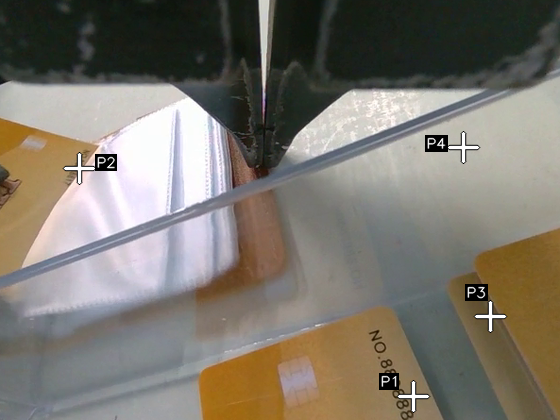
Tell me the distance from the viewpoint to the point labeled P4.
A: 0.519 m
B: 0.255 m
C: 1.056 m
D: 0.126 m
D
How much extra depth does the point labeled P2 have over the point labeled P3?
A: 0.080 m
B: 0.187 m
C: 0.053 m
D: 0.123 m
A
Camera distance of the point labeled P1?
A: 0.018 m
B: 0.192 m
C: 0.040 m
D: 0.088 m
D
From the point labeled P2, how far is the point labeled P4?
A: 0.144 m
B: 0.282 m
A
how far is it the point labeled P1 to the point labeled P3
0.024 m
